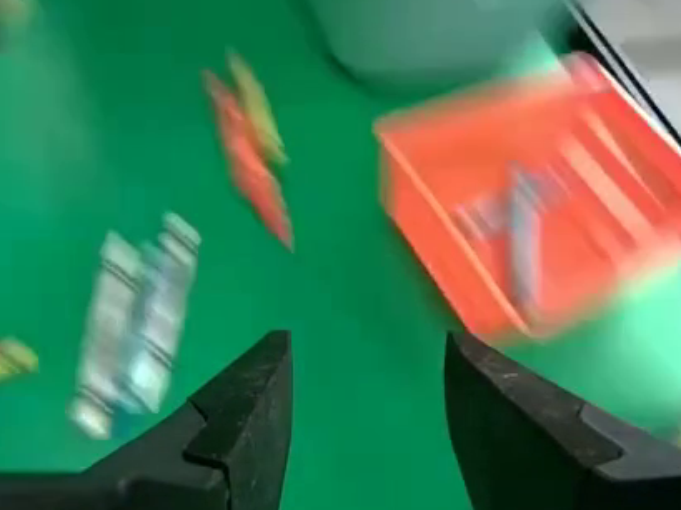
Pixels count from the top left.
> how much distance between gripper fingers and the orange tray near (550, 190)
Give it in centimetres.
25.9 cm
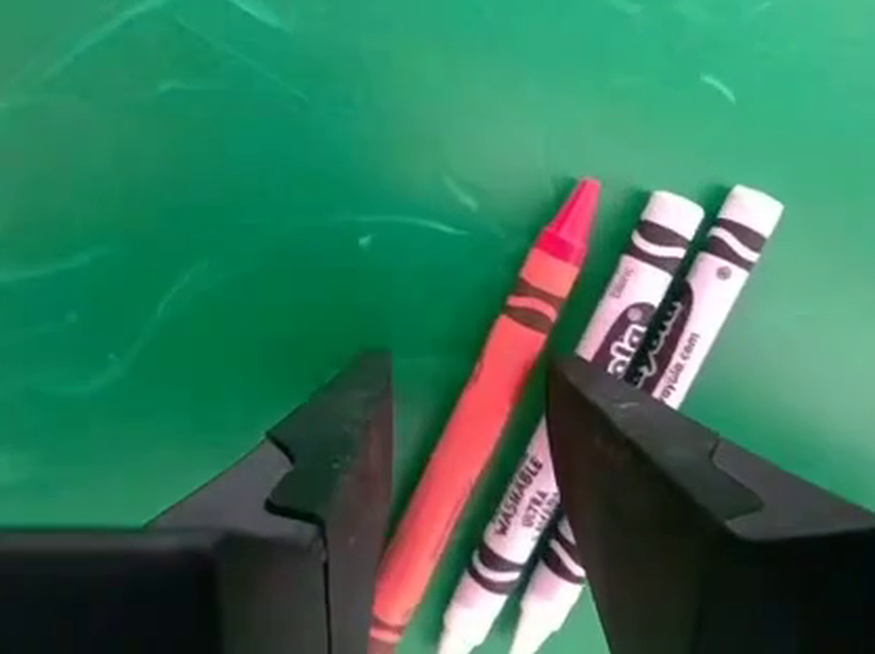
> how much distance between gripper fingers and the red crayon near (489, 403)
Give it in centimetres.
0.4 cm
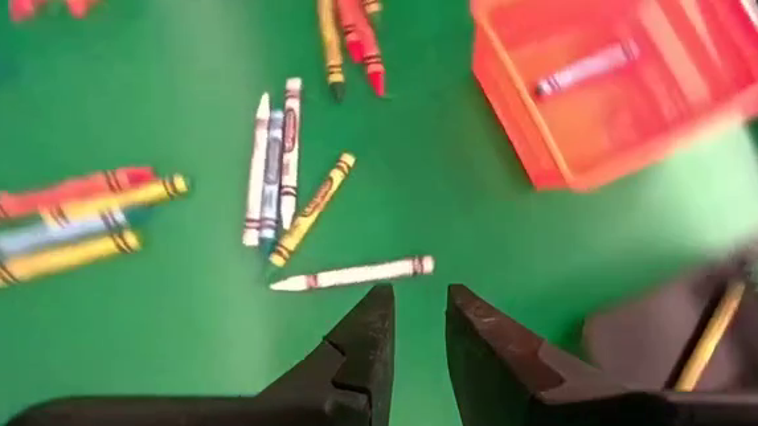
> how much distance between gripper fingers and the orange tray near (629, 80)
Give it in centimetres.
26.9 cm
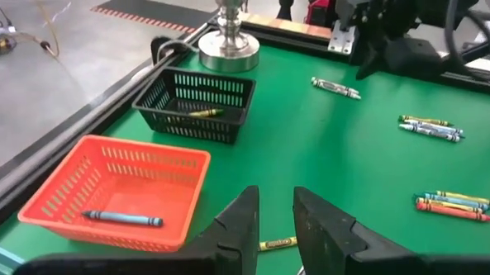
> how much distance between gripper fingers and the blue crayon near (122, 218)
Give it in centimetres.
24.7 cm
